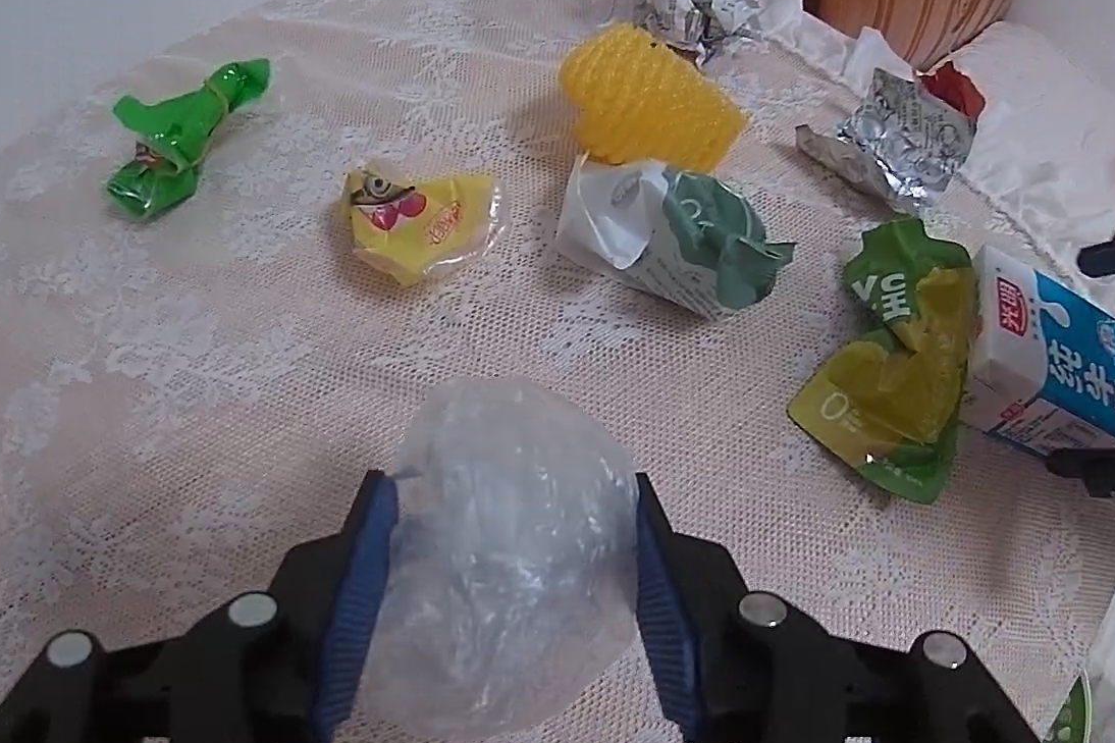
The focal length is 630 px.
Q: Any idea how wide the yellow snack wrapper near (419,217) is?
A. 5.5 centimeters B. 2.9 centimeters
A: A
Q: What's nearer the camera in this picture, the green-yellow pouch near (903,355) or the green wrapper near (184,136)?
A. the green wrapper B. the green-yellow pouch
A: B
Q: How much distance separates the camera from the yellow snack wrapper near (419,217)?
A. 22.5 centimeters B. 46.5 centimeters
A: A
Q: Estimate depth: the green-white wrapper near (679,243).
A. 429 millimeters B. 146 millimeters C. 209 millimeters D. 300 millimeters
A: C
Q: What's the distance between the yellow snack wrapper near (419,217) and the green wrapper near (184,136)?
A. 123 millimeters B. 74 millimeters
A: A
